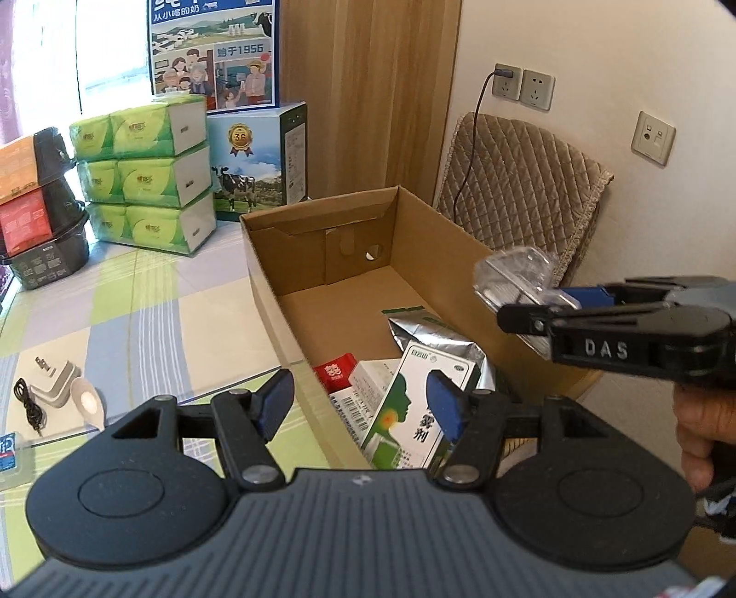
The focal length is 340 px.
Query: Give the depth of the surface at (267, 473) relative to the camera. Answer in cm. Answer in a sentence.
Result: The surface at (267, 473) lies at roughly 6.0 cm from the camera.
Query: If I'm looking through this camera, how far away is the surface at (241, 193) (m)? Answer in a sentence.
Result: Measured from the camera, the surface at (241, 193) is 0.562 m away.
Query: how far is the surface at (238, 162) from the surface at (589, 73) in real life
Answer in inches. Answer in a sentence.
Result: The vector from the surface at (589, 73) to the surface at (238, 162) has a length of 28.7 in.
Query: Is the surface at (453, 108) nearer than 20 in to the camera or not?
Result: no
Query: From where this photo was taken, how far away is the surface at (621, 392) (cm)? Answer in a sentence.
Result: From the lens, the surface at (621, 392) is about 64.4 cm away.
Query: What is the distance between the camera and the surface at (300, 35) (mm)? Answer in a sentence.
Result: From the lens, the surface at (300, 35) is about 540 mm away.
